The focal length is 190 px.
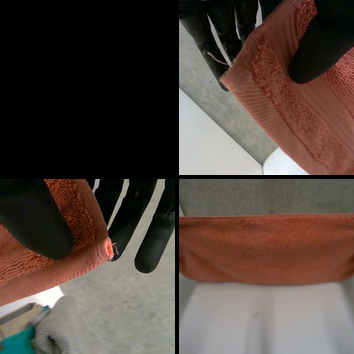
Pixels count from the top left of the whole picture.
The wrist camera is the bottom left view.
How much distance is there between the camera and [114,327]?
29.52 inches

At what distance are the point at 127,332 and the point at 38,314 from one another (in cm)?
42.8

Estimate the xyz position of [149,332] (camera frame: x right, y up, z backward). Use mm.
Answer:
(228, -243, -707)

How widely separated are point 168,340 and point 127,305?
0.618ft

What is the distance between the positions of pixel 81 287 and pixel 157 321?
0.300 m

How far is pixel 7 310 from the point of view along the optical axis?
0.472m

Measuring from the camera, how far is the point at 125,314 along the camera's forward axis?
0.722m

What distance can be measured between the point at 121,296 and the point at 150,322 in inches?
5.39

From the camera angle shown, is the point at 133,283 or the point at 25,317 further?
the point at 133,283

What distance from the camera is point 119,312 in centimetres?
72.8

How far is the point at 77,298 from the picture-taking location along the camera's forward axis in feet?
2.518

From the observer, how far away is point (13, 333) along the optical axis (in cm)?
36.7

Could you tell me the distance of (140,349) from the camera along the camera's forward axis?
735 millimetres

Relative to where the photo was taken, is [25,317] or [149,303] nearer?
[25,317]

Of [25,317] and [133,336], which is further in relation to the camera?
[133,336]

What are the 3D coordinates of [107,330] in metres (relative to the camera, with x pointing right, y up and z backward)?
(0.079, -0.254, -0.764)

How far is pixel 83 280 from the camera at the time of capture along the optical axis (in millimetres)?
742
